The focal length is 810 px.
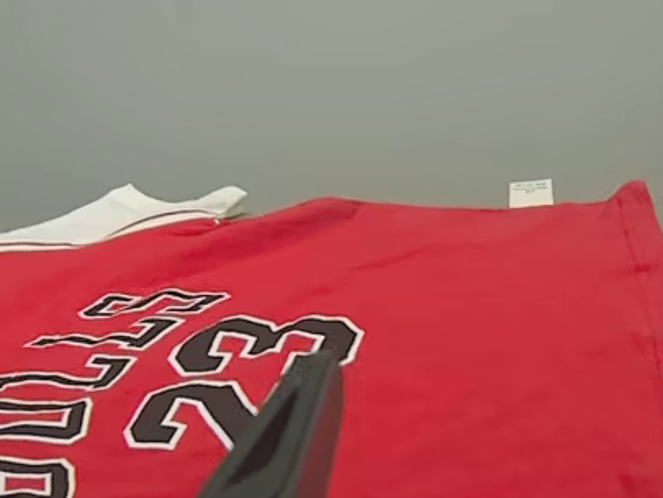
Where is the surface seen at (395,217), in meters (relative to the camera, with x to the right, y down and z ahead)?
(0.035, -0.018, 0.459)

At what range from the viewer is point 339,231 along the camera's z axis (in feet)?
1.475

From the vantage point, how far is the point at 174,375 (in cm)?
34.9

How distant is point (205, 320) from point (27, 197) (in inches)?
25.52

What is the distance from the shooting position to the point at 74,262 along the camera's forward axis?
0.463 meters

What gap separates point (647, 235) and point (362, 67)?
45.9 cm

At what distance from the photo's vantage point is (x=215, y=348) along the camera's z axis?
362 mm

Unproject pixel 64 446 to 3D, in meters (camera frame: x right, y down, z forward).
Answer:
(-0.097, 0.074, 0.320)

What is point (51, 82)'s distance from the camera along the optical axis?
897 millimetres

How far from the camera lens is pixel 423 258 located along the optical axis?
41.2 cm

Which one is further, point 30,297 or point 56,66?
point 56,66

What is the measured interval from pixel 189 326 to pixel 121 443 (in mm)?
81

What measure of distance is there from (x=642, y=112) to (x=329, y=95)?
12.01 inches

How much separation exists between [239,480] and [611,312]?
278 millimetres

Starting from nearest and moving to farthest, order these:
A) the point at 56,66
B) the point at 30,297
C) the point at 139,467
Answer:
the point at 139,467, the point at 30,297, the point at 56,66

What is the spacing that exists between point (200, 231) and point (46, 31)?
491mm

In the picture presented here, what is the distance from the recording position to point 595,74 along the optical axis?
2.446 ft

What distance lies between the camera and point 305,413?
0.094 m

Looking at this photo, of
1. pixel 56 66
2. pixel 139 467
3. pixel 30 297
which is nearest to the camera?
pixel 139 467

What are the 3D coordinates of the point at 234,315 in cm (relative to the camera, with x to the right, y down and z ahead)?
(-4.3, 3.0, 38.0)

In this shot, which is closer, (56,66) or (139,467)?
(139,467)

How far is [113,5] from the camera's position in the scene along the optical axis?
33.16 inches
